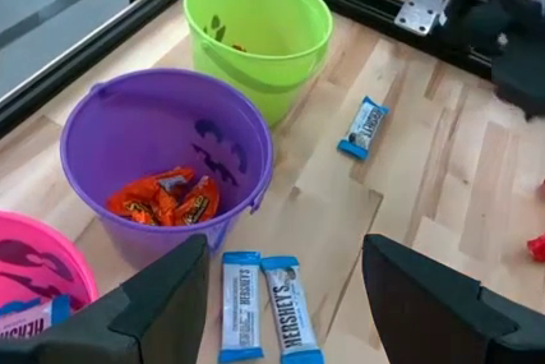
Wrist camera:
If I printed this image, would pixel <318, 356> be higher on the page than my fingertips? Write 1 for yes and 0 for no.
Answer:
0.
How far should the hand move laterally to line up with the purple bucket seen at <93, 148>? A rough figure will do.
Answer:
5 in to the left.
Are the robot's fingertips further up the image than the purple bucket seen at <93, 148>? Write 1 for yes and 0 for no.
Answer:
0.
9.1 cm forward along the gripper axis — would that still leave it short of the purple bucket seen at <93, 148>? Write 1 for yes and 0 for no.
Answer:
1
